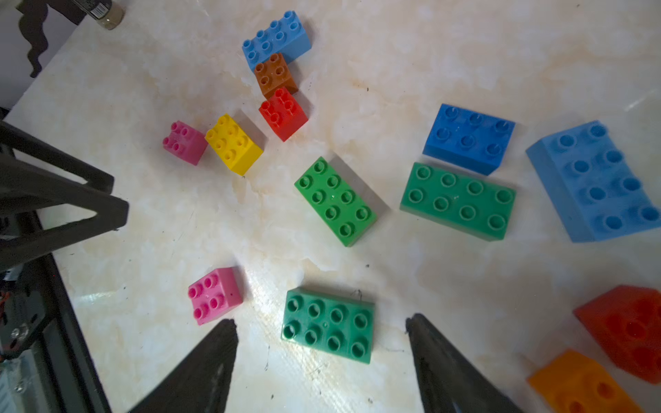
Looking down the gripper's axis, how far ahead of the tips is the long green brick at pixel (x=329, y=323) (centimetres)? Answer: 5
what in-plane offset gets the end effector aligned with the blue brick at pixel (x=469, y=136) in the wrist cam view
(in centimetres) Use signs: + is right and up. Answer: (+10, +5)
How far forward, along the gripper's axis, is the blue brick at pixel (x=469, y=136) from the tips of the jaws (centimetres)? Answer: 10
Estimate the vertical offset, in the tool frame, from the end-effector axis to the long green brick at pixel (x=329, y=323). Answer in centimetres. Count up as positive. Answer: -6
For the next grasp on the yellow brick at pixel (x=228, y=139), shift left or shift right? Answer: left
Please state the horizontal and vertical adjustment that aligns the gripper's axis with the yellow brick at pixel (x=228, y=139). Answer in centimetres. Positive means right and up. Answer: (-9, +4)
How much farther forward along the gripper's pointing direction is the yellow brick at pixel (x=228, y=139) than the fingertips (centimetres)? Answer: 16
